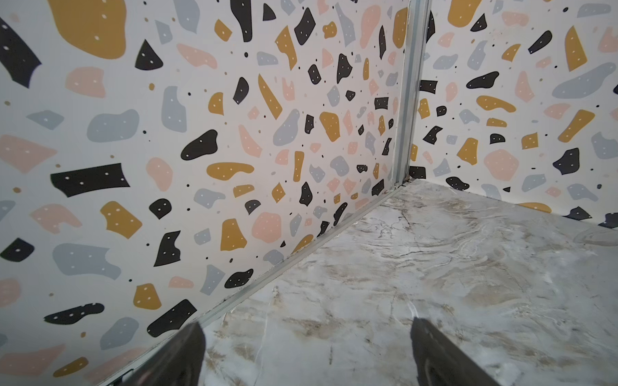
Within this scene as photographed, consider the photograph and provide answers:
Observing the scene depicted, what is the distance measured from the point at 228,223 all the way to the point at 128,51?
0.681 feet

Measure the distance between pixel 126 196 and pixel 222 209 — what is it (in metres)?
0.109

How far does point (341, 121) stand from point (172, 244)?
1.117ft

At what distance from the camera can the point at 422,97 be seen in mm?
551

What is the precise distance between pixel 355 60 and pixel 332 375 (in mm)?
452

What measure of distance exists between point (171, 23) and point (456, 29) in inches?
19.93

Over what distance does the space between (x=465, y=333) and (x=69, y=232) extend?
412 millimetres

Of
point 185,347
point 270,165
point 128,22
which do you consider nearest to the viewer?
point 185,347

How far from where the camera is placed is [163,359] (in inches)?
2.75

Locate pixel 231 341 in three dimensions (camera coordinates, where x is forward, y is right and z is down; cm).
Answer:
(24.8, -8.6, 15.4)

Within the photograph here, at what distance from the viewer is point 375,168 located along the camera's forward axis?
0.567 meters

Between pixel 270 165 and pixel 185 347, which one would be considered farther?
pixel 270 165

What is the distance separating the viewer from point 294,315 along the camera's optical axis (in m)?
0.271

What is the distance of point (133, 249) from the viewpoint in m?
0.261

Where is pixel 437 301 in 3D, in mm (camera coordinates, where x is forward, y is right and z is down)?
(273, 156, 123)

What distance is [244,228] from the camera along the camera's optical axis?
0.354 m

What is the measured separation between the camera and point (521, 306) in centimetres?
25.9

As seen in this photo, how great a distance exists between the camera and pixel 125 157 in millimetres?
240

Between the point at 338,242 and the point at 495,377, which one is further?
the point at 338,242

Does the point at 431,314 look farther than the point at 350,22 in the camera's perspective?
No

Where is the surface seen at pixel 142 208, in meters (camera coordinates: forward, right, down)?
(0.259, -0.187, 0.016)

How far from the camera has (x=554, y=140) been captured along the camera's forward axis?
41.4 centimetres

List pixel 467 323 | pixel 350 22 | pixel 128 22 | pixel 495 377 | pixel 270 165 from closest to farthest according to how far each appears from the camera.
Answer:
pixel 495 377 → pixel 128 22 → pixel 467 323 → pixel 270 165 → pixel 350 22
